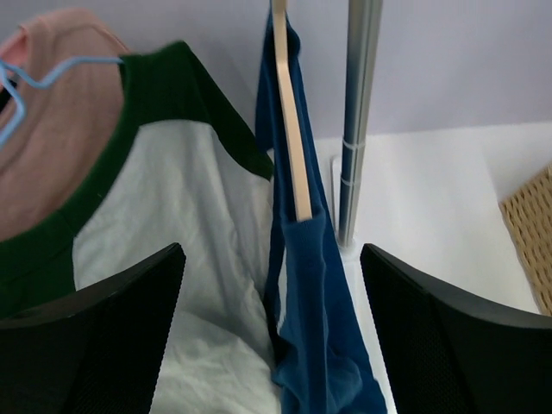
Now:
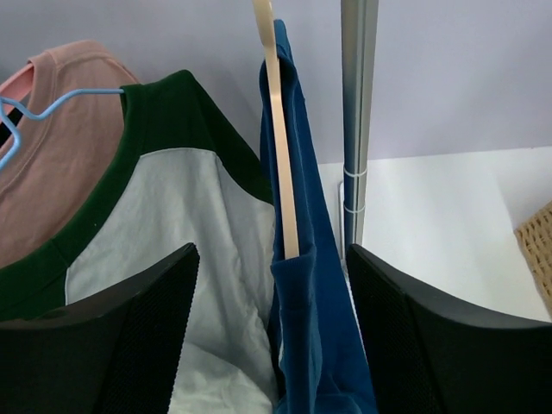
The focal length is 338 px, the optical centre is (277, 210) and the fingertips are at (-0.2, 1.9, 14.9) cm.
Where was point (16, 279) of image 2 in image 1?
[26, 248]
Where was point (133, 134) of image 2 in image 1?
[132, 106]
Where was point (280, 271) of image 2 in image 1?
[291, 234]
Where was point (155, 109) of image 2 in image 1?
[153, 80]
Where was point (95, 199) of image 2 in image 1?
[98, 170]
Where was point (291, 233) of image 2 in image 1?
[304, 195]
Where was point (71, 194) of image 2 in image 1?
[71, 166]
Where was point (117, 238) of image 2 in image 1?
[120, 210]
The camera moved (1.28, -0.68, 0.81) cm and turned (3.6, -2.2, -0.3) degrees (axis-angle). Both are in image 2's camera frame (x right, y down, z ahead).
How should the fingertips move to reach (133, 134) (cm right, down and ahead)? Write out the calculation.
In image 1: (132, 106)
Lens distortion: small
With the camera's turn undone = (132, 106) rotated by (-3.6, 2.2, 0.3) degrees = (150, 130)
Shift in x = 150 - 133 = 17 px
Pixels from centre = 150 - 277 = -127 px
Depth = (focal length × move right - pixels from centre × move ahead) / shift = (338 × 1.28 - (-127) × 0.81) / 17 = (432.64 - (-102.87)) / 17 = 535.51 / 17 = 31.5 cm
Right of the camera ≈ -13.6 cm
Down from the camera ≈ -7.1 cm
From the fingertips = (right, down, depth) - fingertips = (-13.6, -7.1, 31.5) - (-0.2, 1.9, 14.9) = (-13.4, -9.0, 16.6) cm
If I closed now, would that point be between the fingertips? no
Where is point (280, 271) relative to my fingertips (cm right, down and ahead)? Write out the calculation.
In image 1: (291, 234)
Lens distortion: small
With the camera's turn undone = (291, 234) rotated by (-3.6, 2.2, 0.3) degrees = (304, 256)
Shift in x = 304 - 280 = 24 px
Pixels from centre = 304 - 277 = 27 px
Depth = (focal length × move right - pixels from centre × move ahead) / shift = (338 × 1.28 - 27 × 0.81) / 24 = (432.64 - 21.87) / 24 = 410.77 / 24 = 17.1 cm
Right of the camera = (x - centre x) × depth / focal length = (280 - 277) × 17.1 / 338 = 0.2 cm
Down from the camera = (y - centre y) × depth / focal length = (271 - 210) × 17.1 / 338 = 3.1 cm
From the fingertips = (right, down, depth) - fingertips = (0.2, 3.1, 17.1) - (-0.2, 1.9, 14.9) = (0.4, 1.2, 2.2) cm
If I closed now, would that point be between the fingertips? no
